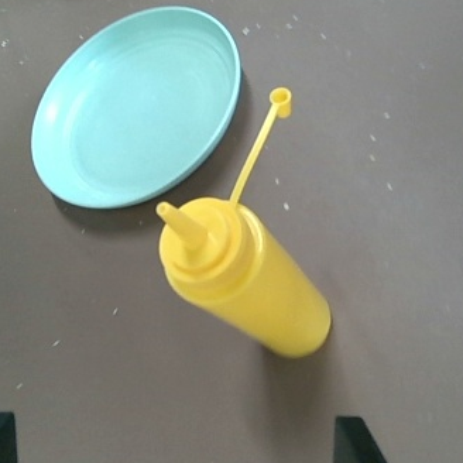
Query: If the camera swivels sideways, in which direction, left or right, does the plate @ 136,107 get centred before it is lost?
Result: Left.
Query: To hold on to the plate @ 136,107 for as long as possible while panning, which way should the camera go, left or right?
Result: Left.
